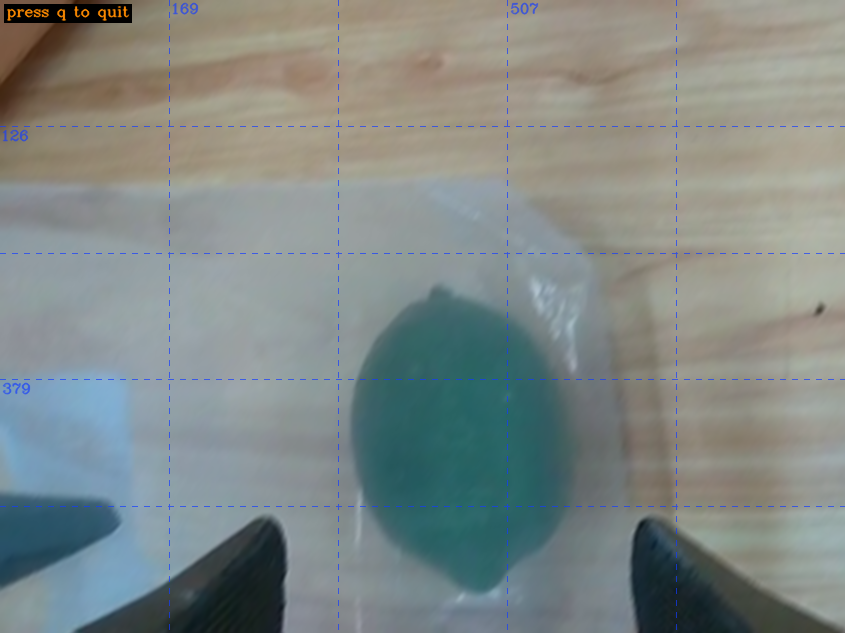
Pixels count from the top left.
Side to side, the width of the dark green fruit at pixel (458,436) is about 8.4 cm.
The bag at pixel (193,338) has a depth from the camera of 34.9 cm.
